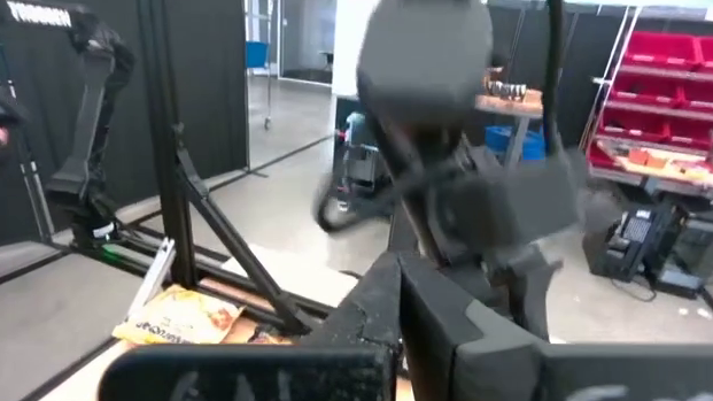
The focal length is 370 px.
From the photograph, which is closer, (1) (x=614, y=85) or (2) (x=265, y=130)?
(1) (x=614, y=85)

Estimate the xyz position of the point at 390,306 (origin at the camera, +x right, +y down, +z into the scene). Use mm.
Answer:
(7, 20, 71)

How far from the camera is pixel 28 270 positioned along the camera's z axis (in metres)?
1.90

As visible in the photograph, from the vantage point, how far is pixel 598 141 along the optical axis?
9.417 ft

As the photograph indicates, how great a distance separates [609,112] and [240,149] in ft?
11.52

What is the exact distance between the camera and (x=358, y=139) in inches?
102.43

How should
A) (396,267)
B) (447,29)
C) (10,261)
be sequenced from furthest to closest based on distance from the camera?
1. (10,261)
2. (447,29)
3. (396,267)

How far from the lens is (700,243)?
2.16 metres

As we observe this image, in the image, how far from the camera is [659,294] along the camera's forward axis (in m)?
2.24

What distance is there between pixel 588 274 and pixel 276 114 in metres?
4.30

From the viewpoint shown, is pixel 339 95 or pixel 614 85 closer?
pixel 339 95

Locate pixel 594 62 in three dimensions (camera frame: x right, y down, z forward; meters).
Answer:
(2.322, -1.348, 3.585)

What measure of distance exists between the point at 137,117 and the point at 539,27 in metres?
3.74

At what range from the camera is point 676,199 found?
228.0cm

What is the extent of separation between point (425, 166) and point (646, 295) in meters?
2.71

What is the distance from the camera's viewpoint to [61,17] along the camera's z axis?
1.963 ft

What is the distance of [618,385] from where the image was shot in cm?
3.4

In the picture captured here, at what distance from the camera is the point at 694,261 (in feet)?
7.30

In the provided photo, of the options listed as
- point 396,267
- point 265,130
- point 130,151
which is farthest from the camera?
point 265,130

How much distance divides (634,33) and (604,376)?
4.49 m

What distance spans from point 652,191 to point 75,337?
3.28 meters

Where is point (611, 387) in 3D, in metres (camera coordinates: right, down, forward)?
(0.024, 0.018, 0.035)
